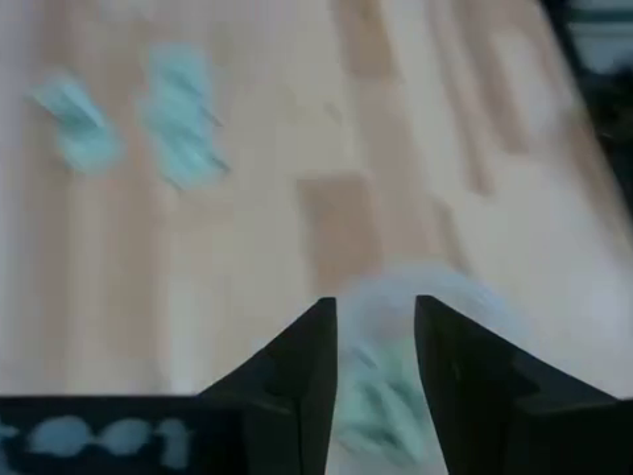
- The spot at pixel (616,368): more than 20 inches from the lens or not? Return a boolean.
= false
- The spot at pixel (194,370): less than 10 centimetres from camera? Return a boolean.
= false
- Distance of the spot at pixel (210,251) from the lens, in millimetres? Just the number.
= 261
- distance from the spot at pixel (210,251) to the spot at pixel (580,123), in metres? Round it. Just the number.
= 0.29
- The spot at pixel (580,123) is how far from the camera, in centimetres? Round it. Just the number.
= 32
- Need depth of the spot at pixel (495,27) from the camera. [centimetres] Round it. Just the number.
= 34
